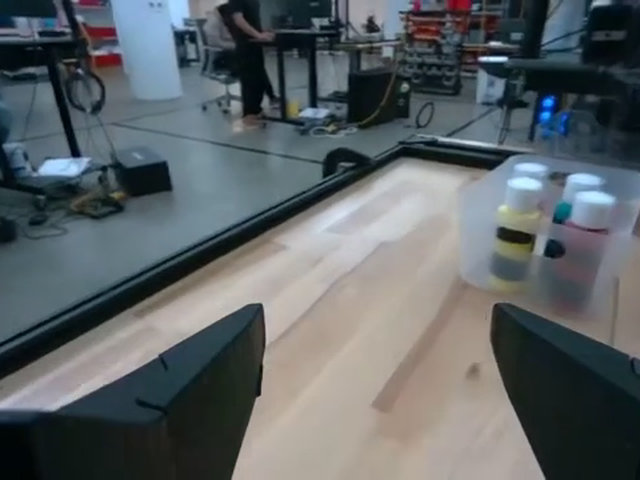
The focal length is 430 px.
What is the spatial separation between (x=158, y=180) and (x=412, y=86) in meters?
3.801

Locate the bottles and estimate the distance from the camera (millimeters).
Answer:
[580,251], 323 millimeters

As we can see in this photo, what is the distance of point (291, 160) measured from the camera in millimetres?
3772

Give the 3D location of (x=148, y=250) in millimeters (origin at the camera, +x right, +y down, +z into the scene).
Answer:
(-928, 55, 2392)

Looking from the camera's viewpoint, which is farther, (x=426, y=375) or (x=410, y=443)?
(x=426, y=375)

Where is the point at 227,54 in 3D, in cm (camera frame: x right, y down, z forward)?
(-86.8, -175.4, 411.8)

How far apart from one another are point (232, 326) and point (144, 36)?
248.20 inches

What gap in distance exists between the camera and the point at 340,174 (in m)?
0.656

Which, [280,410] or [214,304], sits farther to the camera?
[214,304]

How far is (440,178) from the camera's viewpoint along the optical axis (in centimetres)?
68.1

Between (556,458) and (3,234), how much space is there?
3077 mm

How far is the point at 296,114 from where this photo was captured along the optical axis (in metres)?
4.702

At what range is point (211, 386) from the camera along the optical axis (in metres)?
0.073

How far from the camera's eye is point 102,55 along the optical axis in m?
6.253

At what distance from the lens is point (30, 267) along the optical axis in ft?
7.405

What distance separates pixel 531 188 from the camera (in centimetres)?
33.7

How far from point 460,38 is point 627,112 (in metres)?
5.456

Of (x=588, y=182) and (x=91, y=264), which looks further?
(x=91, y=264)
